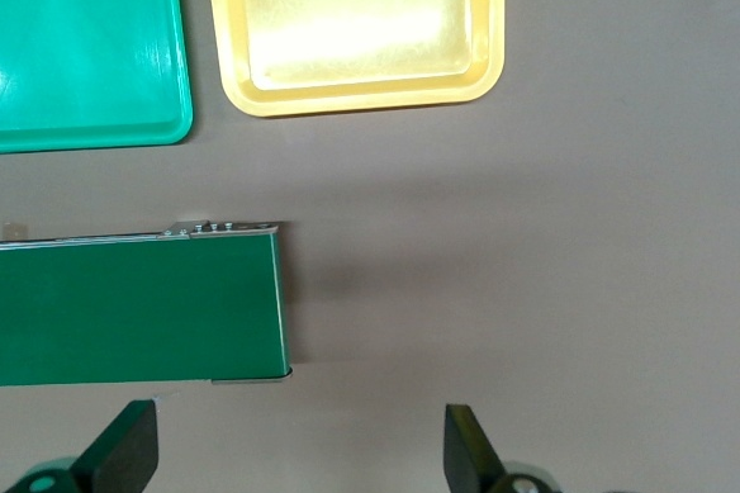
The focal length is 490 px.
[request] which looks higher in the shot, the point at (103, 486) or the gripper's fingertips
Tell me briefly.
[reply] In the shot, the gripper's fingertips appear higher than the point at (103, 486).
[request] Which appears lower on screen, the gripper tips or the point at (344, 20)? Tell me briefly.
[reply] In the picture, the gripper tips appear lower than the point at (344, 20).
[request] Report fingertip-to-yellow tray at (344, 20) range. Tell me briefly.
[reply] Approximately 16.1 inches.
